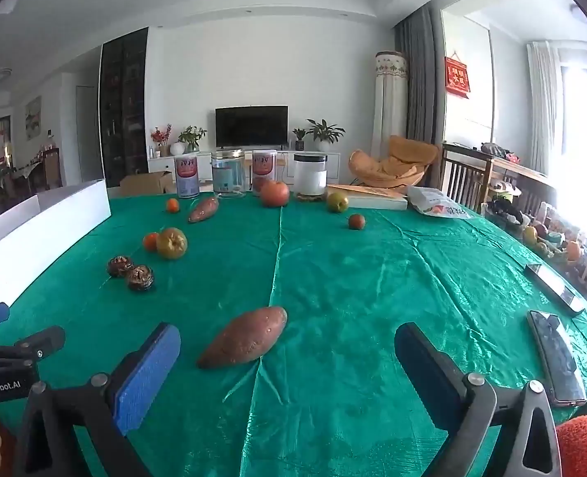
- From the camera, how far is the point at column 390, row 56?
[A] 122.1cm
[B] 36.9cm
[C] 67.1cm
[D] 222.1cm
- D
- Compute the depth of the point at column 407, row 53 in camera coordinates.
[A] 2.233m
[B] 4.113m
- A
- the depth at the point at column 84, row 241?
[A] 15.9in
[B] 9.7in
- A
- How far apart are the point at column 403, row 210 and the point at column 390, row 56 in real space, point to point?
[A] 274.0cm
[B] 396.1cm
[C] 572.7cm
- A
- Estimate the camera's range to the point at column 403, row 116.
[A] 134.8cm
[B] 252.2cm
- B
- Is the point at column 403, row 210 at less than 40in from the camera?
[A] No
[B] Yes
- B
